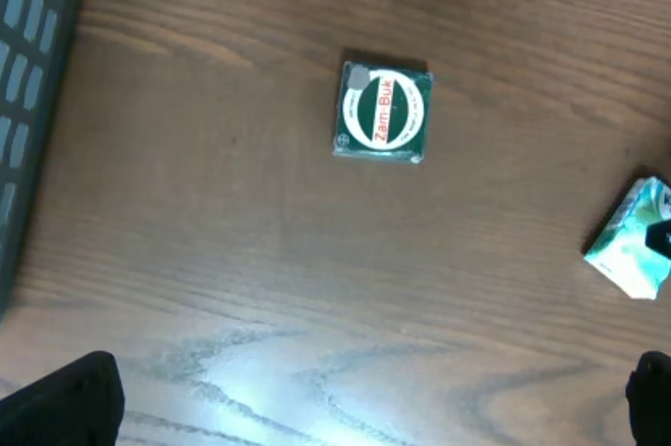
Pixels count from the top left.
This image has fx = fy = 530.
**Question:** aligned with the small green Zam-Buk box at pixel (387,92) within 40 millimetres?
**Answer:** yes

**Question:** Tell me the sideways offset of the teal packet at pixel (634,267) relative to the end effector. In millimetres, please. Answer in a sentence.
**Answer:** The left/right displacement of the teal packet at pixel (634,267) relative to the tool tip is 185 millimetres to the right.

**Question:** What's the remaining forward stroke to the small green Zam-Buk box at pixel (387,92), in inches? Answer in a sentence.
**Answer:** The approach-axis offset between the TCP and the small green Zam-Buk box at pixel (387,92) is 11.3 inches.

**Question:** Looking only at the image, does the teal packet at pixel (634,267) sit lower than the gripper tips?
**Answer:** No.

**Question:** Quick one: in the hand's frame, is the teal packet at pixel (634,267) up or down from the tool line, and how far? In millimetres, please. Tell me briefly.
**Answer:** Move the gripper 133 millimetres down.

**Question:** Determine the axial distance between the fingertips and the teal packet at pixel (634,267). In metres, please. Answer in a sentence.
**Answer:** Moving straight along its axis, the tool tip reaches the level of the teal packet at pixel (634,267) after 0.239 metres.

